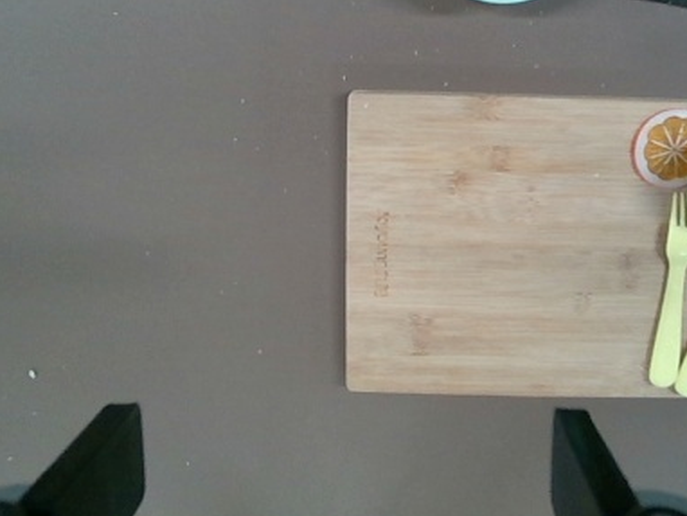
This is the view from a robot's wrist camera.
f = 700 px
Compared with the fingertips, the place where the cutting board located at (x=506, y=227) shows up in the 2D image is higher.
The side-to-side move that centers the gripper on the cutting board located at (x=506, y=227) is 9.3cm to the right.
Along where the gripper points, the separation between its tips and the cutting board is 35.3cm.
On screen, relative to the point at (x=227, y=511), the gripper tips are higher.
